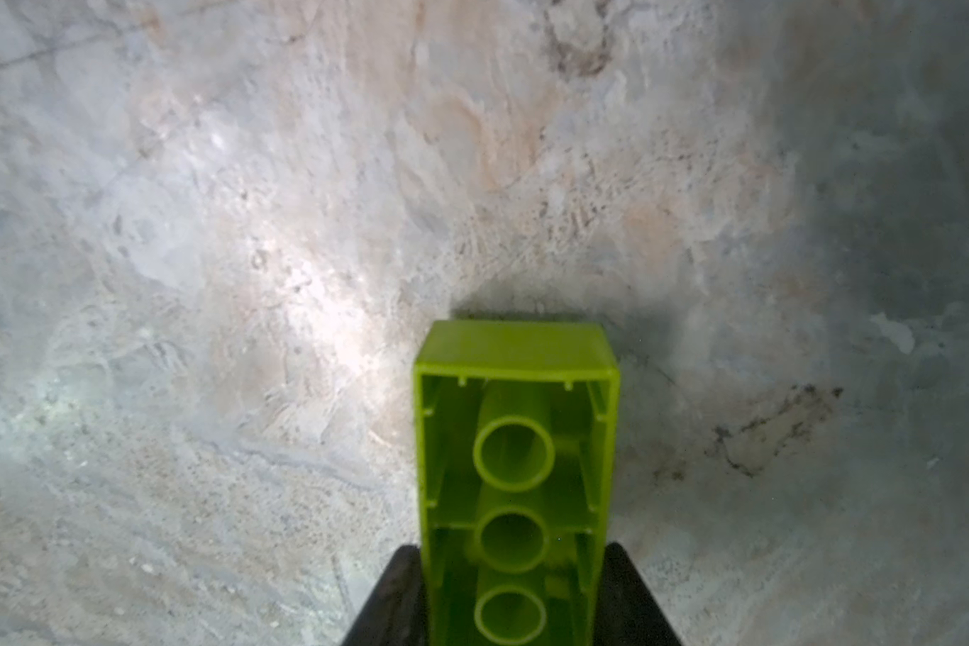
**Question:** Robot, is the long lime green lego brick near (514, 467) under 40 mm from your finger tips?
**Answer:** yes

